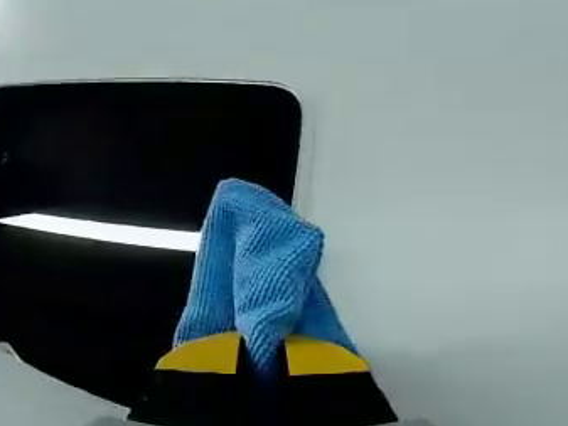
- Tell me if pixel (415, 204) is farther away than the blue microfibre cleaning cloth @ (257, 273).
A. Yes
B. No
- A.
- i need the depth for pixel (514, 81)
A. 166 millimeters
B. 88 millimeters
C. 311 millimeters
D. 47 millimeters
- A.
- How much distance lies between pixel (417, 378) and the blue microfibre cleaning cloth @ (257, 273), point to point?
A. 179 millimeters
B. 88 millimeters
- B.
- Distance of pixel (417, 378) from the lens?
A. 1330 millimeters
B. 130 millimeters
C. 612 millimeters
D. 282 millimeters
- B.
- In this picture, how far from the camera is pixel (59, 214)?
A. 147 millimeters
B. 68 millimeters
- A.
